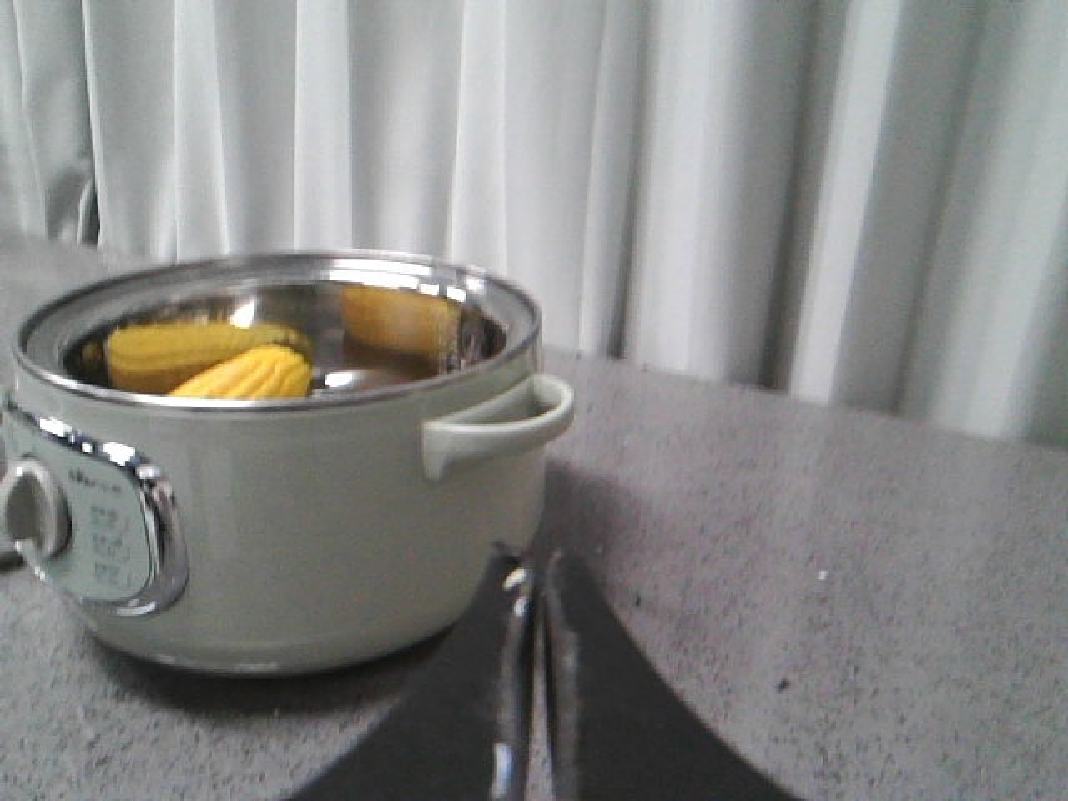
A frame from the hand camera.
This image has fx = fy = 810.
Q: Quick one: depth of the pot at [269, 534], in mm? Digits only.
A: 309
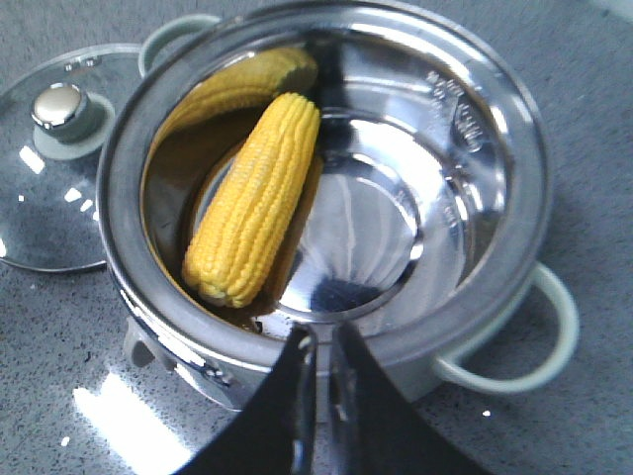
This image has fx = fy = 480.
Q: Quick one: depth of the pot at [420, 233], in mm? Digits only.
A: 329
